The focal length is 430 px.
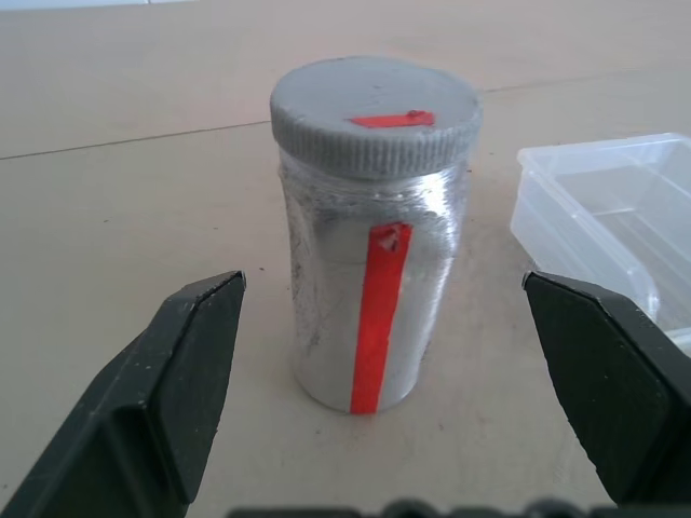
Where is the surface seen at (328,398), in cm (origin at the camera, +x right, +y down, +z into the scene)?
(-0.7, 5.2, 16.0)

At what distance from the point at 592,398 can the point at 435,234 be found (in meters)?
0.05

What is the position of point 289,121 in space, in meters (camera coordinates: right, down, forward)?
(-0.012, -0.031, 0.094)

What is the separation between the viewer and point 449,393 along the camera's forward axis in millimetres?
173

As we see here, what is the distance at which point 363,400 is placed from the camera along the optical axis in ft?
0.51

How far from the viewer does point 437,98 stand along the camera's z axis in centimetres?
10.2

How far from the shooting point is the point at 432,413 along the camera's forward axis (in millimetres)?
168

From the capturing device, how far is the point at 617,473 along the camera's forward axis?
7.0 cm

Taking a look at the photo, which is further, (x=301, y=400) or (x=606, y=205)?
(x=606, y=205)

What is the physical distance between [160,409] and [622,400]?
7.2 cm

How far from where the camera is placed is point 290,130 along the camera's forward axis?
3.72 inches

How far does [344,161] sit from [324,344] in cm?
6.8

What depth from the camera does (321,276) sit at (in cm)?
11.6

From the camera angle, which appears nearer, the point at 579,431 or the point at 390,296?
the point at 579,431

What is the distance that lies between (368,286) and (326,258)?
1.3cm

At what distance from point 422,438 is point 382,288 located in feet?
0.26

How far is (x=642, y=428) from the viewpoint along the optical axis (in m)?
0.06

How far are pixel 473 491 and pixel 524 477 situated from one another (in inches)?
0.80

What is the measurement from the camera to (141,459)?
0.201 ft

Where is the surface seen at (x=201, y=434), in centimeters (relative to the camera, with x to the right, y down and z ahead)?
(-2.5, 3.0, 7.3)

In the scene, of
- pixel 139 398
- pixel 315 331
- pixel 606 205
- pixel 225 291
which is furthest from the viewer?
pixel 606 205

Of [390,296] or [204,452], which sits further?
[390,296]

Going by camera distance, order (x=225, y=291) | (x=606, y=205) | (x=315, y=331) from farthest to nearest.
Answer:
(x=606, y=205), (x=315, y=331), (x=225, y=291)
